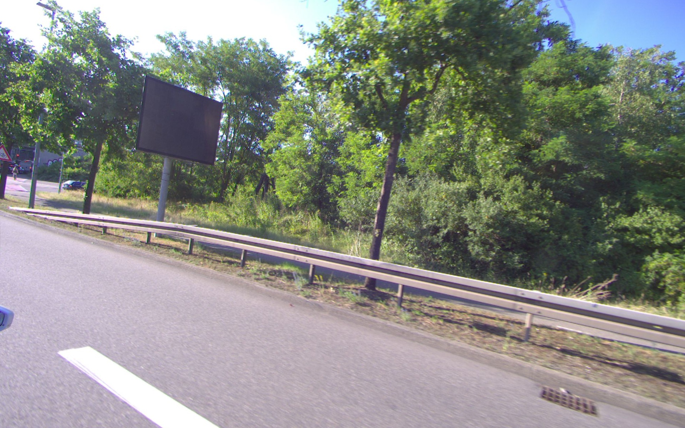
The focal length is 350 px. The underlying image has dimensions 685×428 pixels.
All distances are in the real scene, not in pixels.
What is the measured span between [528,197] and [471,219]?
2.28 meters

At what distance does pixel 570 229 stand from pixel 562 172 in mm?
3396

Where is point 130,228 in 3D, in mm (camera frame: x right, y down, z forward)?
(-6176, 133, 10177)

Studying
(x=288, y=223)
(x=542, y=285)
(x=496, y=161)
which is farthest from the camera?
(x=288, y=223)

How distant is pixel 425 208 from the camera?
1224 cm

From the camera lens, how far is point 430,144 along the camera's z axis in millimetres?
5772

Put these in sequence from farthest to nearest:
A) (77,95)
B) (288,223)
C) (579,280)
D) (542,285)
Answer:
(288,223)
(77,95)
(579,280)
(542,285)

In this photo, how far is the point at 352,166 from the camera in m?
15.9

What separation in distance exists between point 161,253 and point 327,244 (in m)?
7.49

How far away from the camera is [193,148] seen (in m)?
11.5

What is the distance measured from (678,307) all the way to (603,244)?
84.2 inches

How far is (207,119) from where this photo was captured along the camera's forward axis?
1171 centimetres

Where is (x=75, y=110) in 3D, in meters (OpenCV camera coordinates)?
(-9.39, -3.81, 12.31)

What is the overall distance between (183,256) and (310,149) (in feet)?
42.2

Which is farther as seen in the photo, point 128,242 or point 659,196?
point 659,196

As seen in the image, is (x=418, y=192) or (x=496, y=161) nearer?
(x=496, y=161)

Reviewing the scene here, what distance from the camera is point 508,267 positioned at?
34.5ft

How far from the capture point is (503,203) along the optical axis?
35.4ft

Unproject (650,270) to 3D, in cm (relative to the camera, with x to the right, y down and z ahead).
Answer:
(847, 126, 973)

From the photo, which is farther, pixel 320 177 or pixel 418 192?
pixel 320 177

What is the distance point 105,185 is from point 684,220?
144 feet

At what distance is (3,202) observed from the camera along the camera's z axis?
1836 centimetres

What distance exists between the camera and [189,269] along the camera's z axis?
7.76m
